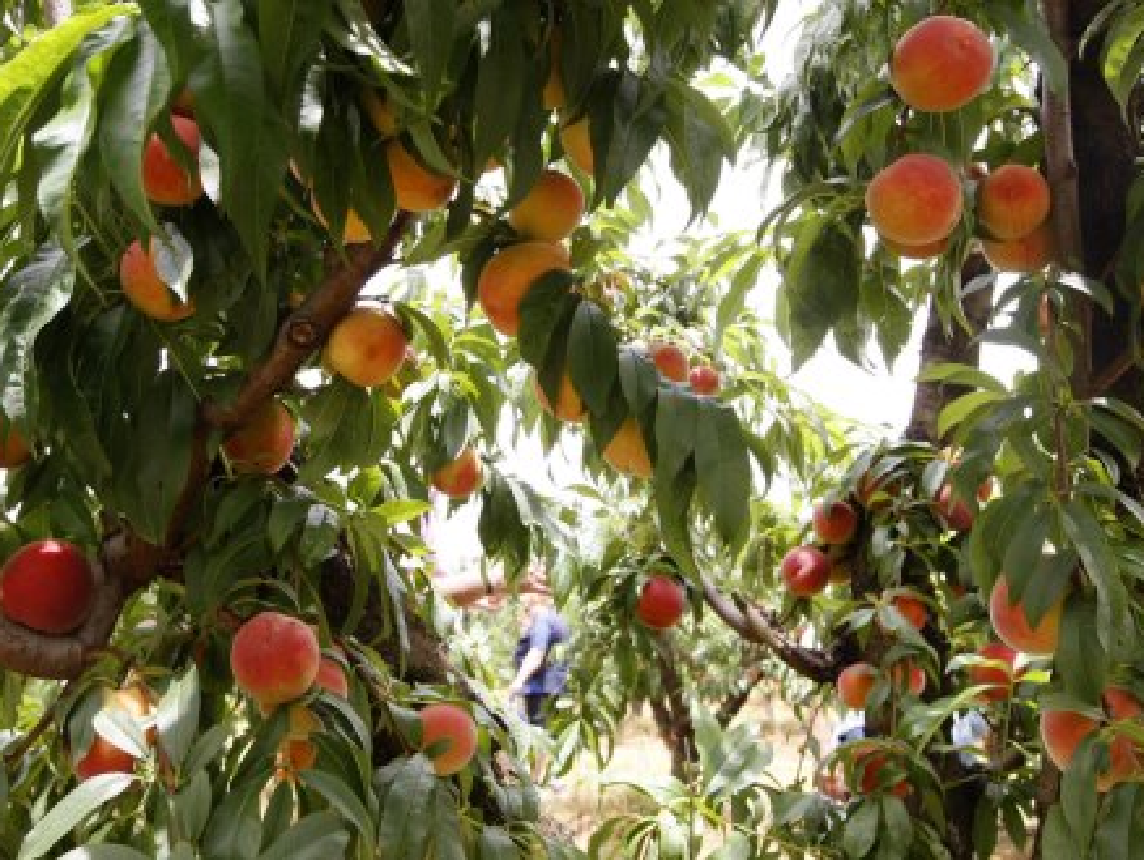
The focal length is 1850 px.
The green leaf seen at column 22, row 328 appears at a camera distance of 1190 mm.
